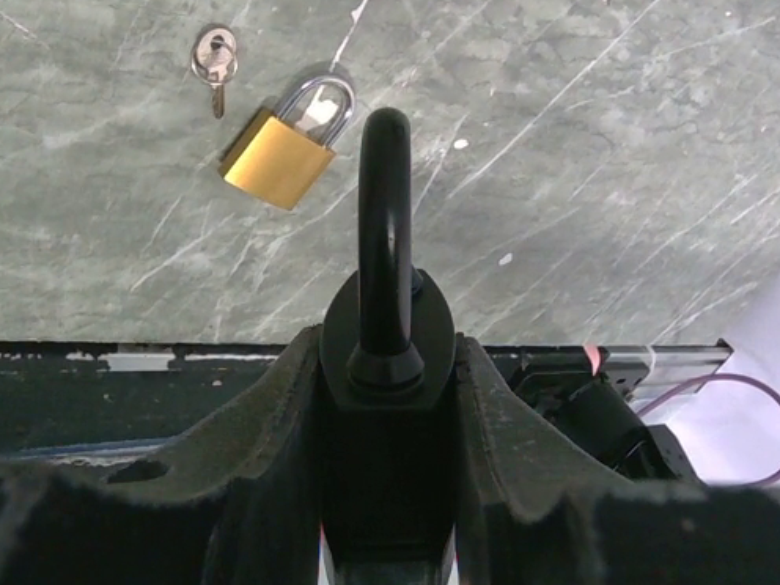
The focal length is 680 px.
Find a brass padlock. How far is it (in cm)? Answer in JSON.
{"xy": [277, 159], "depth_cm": 26.3}
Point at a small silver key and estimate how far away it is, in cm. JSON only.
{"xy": [217, 43], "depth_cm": 23.0}
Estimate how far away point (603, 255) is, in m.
0.474
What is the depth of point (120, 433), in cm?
33.3
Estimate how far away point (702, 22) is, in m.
0.361
